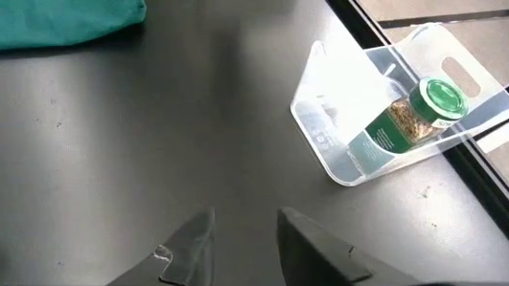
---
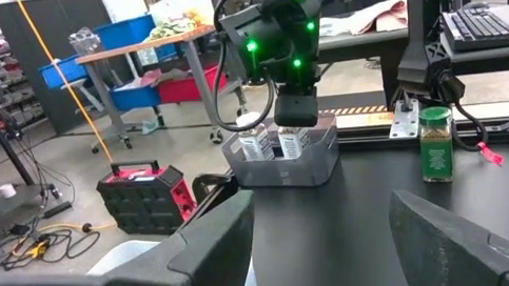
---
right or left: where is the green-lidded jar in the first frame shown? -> Right
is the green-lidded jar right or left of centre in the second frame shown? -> Right
